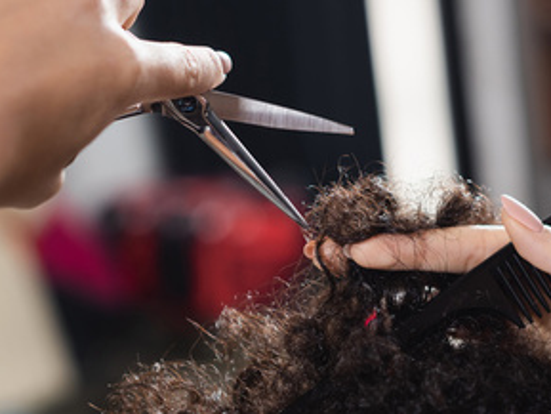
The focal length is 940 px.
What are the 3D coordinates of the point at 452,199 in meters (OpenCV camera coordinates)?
(0.12, -0.01, 0.63)

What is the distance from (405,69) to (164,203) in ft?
2.55

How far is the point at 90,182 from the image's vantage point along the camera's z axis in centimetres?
302

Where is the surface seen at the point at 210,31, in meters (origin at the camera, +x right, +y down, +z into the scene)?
(-0.16, -0.44, 2.33)

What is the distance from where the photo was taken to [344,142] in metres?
2.54

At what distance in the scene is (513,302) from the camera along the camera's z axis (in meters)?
0.57

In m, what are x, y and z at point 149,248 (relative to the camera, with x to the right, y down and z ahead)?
(-0.36, 0.12, 2.64)

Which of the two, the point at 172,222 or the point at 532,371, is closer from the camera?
the point at 532,371

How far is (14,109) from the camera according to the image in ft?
1.49

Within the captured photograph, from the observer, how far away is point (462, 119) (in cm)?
251

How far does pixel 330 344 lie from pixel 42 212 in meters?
2.01

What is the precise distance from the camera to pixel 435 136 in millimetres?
2528

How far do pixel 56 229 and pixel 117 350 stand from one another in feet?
1.33

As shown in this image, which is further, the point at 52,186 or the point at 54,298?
the point at 54,298

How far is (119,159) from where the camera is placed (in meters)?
3.12

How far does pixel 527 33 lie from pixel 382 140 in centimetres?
46

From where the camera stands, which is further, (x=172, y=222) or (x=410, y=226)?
(x=172, y=222)

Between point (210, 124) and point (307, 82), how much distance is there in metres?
1.81

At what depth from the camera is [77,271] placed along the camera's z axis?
2529 millimetres

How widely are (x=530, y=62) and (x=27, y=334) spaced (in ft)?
4.76

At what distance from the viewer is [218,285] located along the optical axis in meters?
2.50
